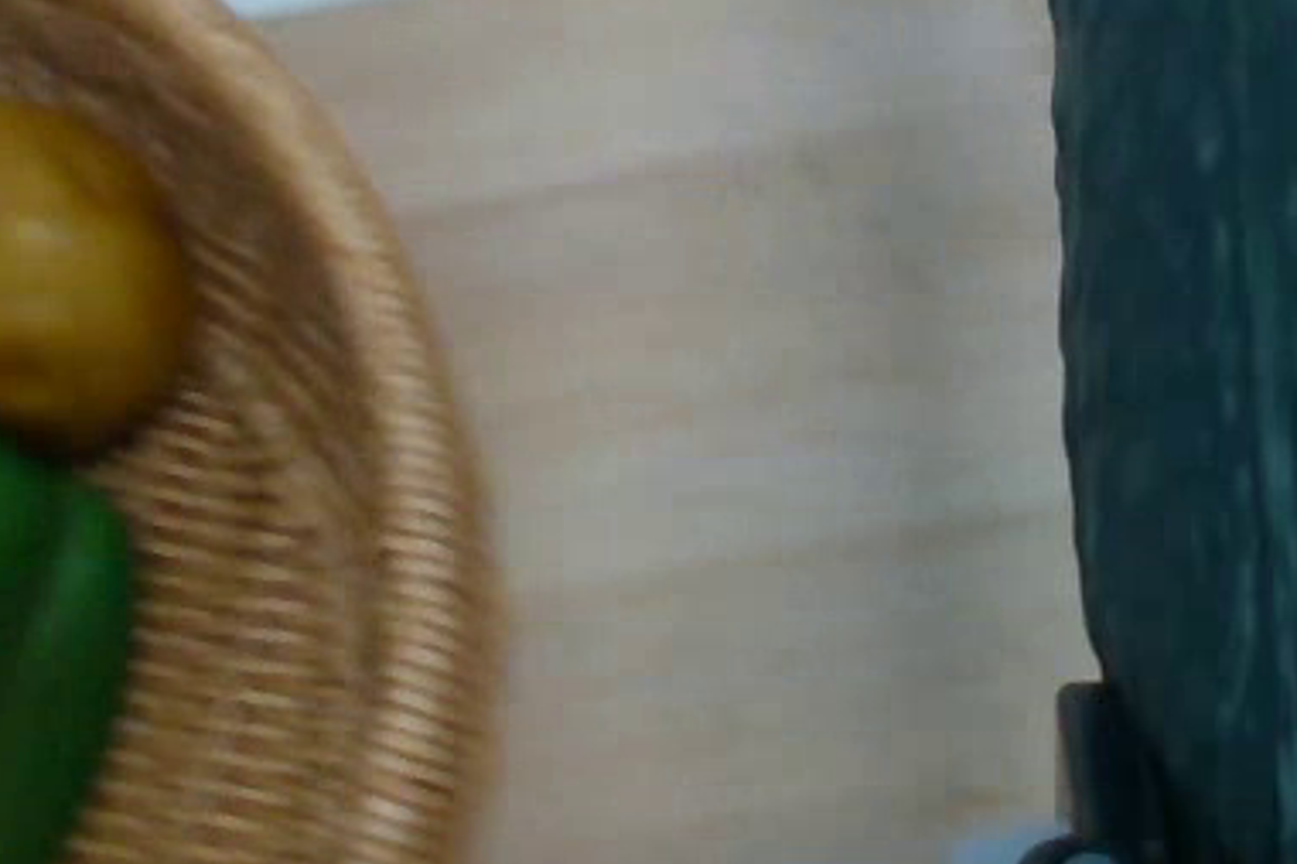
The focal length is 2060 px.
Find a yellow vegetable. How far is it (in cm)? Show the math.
Position in the image: (25, 295)
Edges: (22, 104), (22, 435)
Span in pixels = 435 - 104 = 331 px
Real span ≈ 5.2 cm
Depth = focal length * real span / span in pixels = 2060 * 5.2 / 331 = 32.4 cm
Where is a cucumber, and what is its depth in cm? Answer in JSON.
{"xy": [1254, 124], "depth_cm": 17.0}
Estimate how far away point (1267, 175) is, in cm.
17.0
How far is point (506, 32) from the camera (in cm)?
37.5
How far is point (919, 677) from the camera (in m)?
0.326
